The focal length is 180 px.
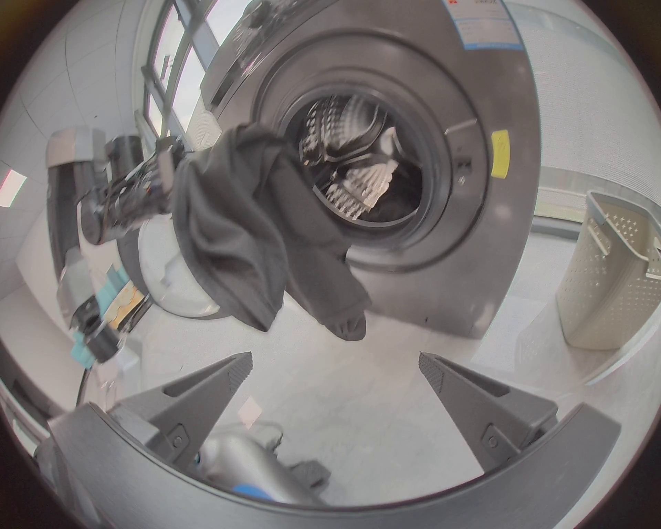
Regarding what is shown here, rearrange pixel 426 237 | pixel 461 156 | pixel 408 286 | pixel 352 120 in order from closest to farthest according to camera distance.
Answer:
1. pixel 461 156
2. pixel 426 237
3. pixel 408 286
4. pixel 352 120

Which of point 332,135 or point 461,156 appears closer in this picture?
point 461,156

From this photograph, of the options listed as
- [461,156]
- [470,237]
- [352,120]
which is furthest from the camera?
[352,120]

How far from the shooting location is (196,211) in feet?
0.43

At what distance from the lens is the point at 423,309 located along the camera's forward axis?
0.41m

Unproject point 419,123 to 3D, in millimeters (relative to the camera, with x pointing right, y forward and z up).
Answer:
(106, 168, 170)

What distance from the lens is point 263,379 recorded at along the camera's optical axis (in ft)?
1.82

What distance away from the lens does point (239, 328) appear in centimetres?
80.1

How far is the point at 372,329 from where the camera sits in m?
0.56

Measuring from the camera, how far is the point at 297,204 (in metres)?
0.19

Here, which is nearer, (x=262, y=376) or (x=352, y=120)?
(x=352, y=120)

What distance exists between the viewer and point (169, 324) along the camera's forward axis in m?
1.16

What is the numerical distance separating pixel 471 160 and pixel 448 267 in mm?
186

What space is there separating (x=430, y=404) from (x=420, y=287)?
301mm

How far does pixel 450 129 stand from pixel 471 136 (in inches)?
1.04

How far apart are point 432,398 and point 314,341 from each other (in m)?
0.41

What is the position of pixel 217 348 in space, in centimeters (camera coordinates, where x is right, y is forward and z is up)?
(-56.6, 75.4, -42.2)

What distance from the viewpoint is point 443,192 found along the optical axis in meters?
0.21

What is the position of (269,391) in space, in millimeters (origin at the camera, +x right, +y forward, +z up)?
(-208, 510, -434)

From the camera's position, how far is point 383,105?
0.561ft

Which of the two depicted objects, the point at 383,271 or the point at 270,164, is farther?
the point at 383,271

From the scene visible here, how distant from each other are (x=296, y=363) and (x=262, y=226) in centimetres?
55.8

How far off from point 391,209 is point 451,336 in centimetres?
39.2
